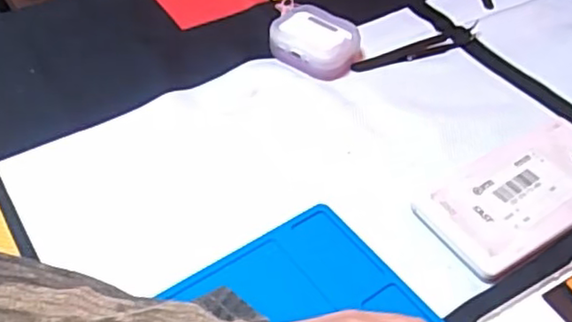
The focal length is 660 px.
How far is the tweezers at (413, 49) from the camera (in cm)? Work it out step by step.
Edge pixels: (352, 70), (472, 32)
Physical span across the view ≈ 10.1 cm
Span in pixels = √((472 - 352)² + (70 - 32)²) = 126 px
Depth = focal length · physical span / span in pixels = 660 · 10.1 / 126 = 52.9 cm
